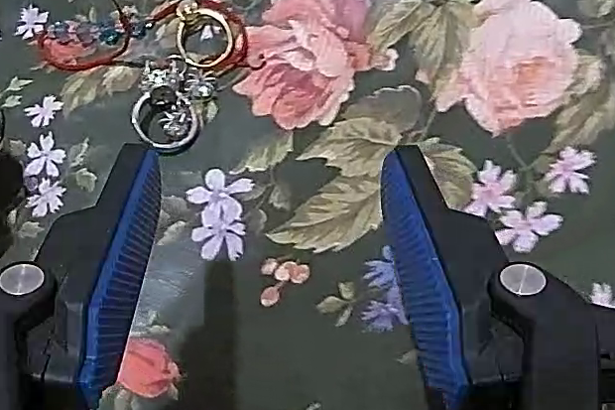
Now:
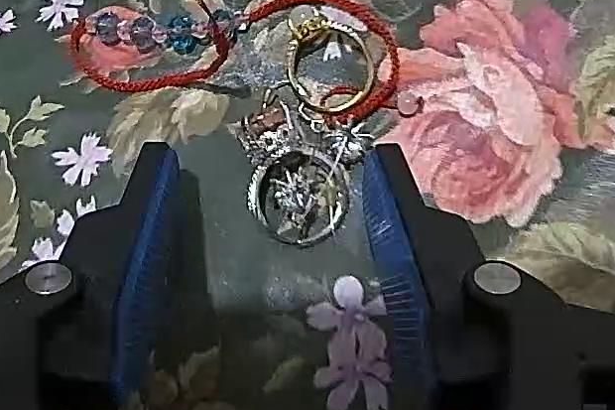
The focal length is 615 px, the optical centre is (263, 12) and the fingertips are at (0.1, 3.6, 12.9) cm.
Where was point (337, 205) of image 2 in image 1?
[198, 122]
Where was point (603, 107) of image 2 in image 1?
[386, 45]
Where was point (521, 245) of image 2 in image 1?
[328, 137]
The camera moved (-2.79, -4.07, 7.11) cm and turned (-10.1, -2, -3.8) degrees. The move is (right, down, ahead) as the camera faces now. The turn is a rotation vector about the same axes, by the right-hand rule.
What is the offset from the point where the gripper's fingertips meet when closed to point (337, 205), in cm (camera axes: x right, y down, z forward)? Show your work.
In image 1: (198, 122)
Lens distortion: small
Without the rotation = (198, 122) rotated by (10.1, 2, 3.8) degrees = (217, 9)
Parallax in y = 9 - 205 = -196 px
Pixels from centre = 9 - 12 = -3 px
Depth = (focal length · move down - pixels from centre · move ahead) / parallax = (615 · (-4.07) - (-3) · 7.11) / (-196) = (-2503.05 - (-21.33)) / (-196) = -2481.72 / (-196) = 12.7 cm
Right of the camera ≈ 1.6 cm
Down from the camera ≈ 4.2 cm
From the fingertips = (right, down, depth) - fingertips = (1.6, 4.2, 12.7) - (0.1, 3.6, 12.9) = (1.5, 0.6, -0.2) cm
Would closing now pinch that exact spot? yes
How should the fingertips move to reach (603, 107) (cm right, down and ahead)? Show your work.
In image 1: (386, 45)
Lens distortion: too large to triangulate
Estimated depth ≈ 11.7 cm
Right of the camera ≈ 7.4 cm
Down from the camera ≈ 2.1 cm
From the fingertips = (right, down, depth) - fingertips = (7.4, 2.1, 11.7) - (0.1, 3.6, 12.9) = (7.3, -1.5, -1.2) cm
Would closing now pinch that exact spot? no
